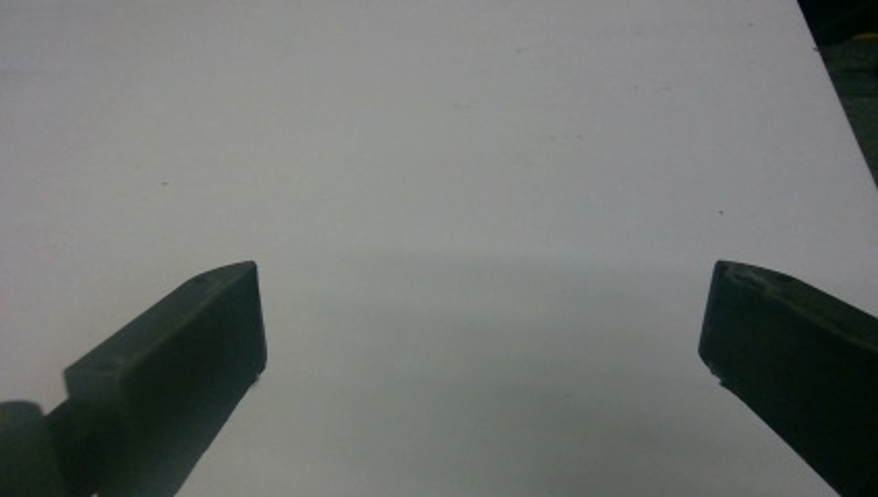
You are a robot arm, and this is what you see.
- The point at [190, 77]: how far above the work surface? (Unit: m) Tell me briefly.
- Its height is 0.000 m.
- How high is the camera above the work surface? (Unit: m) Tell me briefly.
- It's 0.156 m up.
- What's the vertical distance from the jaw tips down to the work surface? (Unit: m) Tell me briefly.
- The drop is 0.057 m.
